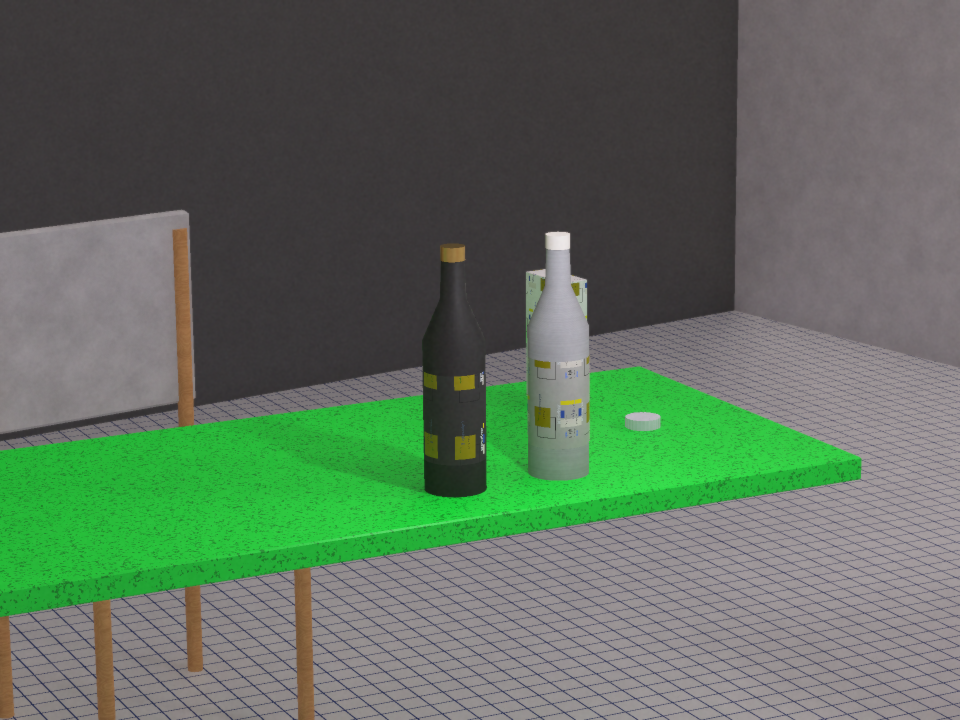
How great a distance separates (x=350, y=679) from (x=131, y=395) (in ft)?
2.141

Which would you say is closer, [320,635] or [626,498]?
[626,498]

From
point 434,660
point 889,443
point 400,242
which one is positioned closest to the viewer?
point 434,660

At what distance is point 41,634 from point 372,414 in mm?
1677

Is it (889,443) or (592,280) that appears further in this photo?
(592,280)

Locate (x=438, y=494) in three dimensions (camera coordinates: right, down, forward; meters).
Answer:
(-0.050, 0.162, 3.183)

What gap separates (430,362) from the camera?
124.08 inches

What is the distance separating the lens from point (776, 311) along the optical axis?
758.9 centimetres

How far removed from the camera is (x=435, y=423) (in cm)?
316.4

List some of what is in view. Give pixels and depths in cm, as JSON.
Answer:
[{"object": "bottle", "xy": [558, 373], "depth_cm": 321.3}]

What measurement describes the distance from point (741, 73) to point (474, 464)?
454.9 centimetres

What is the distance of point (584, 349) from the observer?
3.223 meters

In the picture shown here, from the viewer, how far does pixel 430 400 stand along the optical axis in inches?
124.53

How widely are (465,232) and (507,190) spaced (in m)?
0.173

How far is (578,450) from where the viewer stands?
3244mm

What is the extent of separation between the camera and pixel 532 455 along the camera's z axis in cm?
325.6

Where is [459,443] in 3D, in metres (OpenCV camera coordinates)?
(-0.025, 0.100, 3.163)

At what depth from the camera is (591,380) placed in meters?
3.738
